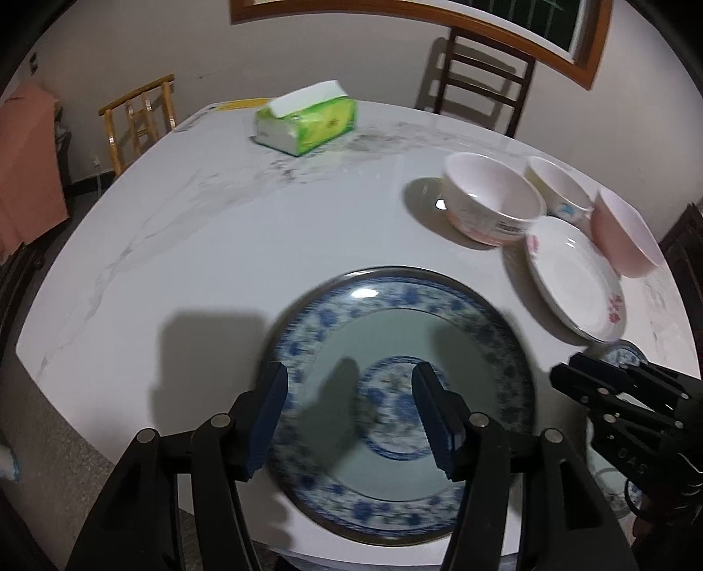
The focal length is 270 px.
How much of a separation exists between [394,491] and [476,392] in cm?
9.1

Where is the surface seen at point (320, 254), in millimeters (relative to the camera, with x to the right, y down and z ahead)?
(-26, -40, 239)

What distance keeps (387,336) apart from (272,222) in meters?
0.163

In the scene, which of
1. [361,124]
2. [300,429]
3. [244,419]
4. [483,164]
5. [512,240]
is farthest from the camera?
[361,124]

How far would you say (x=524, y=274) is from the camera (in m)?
0.245

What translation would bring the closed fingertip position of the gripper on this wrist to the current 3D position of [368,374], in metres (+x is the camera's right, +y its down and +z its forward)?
(0.013, 0.017, 0.048)

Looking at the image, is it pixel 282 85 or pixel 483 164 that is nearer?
pixel 483 164

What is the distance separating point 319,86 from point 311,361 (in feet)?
1.243

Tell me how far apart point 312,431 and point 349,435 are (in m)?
0.024

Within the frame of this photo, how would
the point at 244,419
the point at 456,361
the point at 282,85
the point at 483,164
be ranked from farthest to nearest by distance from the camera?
the point at 282,85 → the point at 483,164 → the point at 456,361 → the point at 244,419

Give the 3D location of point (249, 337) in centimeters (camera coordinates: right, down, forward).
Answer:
(-7.7, 2.9, 19.5)

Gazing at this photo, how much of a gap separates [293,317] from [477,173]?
0.259 metres

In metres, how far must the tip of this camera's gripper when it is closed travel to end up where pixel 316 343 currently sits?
0.057

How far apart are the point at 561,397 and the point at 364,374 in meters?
0.182

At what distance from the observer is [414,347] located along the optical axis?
0.191 metres

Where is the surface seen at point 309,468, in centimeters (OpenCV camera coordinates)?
(-2.4, 10.1, 13.8)

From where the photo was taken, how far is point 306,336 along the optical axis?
0.182 metres

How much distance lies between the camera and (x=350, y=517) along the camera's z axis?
120 millimetres

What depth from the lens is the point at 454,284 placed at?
203mm

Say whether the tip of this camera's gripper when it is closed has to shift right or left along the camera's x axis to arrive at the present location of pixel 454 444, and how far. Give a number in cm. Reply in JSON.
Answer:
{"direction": "right", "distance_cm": 3.1}

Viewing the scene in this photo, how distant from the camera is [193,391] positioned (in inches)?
6.62

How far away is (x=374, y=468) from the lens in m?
0.146

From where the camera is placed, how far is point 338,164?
0.324 meters

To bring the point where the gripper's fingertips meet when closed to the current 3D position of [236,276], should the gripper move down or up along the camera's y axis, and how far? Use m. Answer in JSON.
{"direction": "up", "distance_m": 0.055}

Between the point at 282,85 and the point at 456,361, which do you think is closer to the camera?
the point at 456,361

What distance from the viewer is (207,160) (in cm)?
33.1

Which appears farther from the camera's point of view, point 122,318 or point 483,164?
point 483,164
